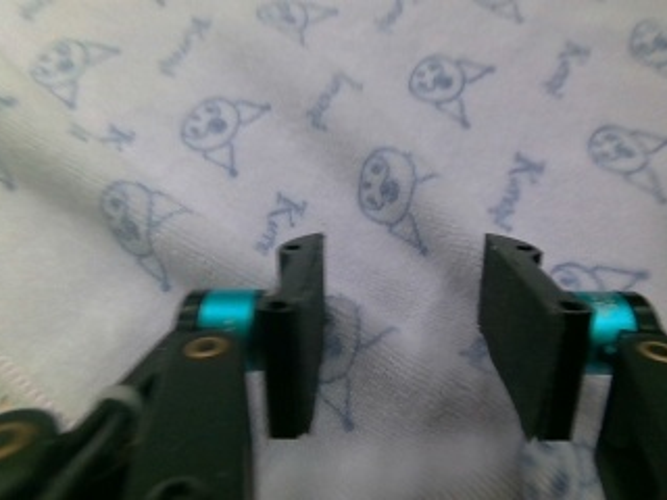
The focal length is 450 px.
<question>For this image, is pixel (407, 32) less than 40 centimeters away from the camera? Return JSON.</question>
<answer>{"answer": true}</answer>
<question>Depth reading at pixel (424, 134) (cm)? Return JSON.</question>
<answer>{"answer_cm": 15.2}</answer>
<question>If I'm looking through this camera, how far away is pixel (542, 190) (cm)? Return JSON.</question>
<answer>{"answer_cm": 14.1}</answer>
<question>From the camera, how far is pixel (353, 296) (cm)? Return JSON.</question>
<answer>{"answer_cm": 12.4}</answer>
